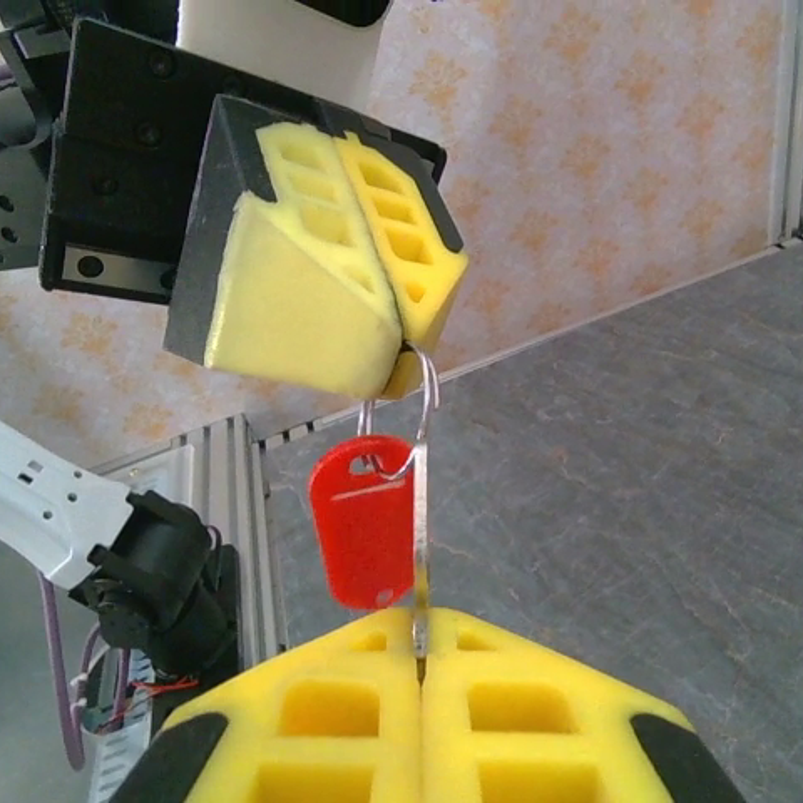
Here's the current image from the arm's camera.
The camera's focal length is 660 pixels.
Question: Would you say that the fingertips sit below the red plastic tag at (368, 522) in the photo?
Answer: yes

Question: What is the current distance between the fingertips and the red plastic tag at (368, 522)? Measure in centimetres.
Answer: 2.3

